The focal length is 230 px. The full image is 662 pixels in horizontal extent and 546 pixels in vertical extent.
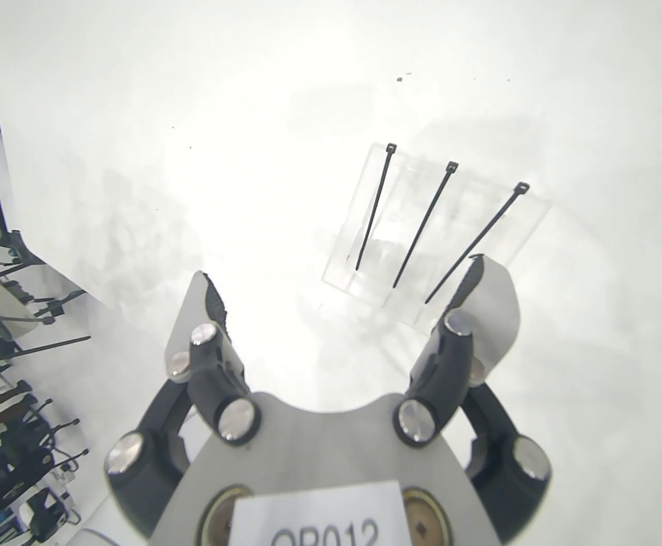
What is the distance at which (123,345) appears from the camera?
2.055 meters

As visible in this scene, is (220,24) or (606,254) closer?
(606,254)

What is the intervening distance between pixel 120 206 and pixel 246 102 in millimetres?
216

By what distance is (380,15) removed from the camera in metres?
0.139

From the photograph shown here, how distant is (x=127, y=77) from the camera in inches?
8.65

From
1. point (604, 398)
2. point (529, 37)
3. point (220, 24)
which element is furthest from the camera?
point (220, 24)

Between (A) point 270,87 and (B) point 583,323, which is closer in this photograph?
(B) point 583,323

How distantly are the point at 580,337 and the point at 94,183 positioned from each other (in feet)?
1.608

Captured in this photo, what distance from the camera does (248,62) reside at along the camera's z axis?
177 millimetres

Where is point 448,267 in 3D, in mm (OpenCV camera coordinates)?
(72, 7, 160)

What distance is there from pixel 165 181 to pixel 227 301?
142 millimetres

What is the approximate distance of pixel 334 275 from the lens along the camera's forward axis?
197 mm

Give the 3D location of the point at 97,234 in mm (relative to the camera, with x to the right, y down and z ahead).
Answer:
(-327, -29, 304)

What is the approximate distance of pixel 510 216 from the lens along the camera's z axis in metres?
0.141

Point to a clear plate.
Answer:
(518,227)

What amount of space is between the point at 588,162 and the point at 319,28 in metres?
0.180

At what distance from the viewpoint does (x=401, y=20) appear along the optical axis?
5.34 inches

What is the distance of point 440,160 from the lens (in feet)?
0.481
